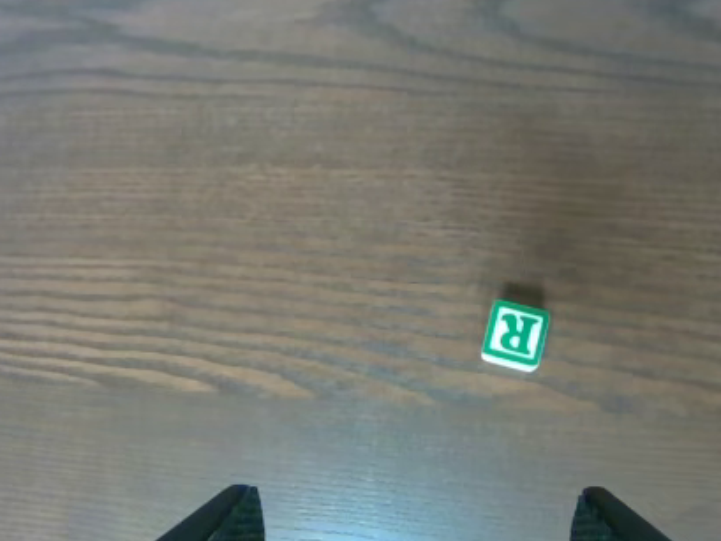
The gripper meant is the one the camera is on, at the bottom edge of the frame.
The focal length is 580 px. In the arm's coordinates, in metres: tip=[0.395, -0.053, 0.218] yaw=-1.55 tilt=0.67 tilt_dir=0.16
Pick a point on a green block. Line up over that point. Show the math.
Green block: at (519, 321)
Going straight down, the gripper lands at: (451, 456)
Offset right in the image ~ 0.035 m
Offset up in the image ~ 0.069 m
Image right, in the arm's axes = (cos(yaw), sin(yaw)) = (cos(-1.55), sin(-1.55)) = (0.021, -1.000)
Image up, in the arm's axes = (-sin(yaw), cos(yaw)) = (1.000, 0.021)
Move = offset right * image right + offset up * image up = 0.035 * (0.021, -1.000) + 0.069 * (1.000, 0.021) = (0.070, -0.034) m
Goal = tip + move = (0.395, -0.053) + (0.070, -0.034) = (0.465, -0.087) m
Length of the move = sqrt(0.070**2 + (-0.034)**2) = 0.078 m
Lined up before moving (within 0.02 m)? 0.078 >= 0.02, so no
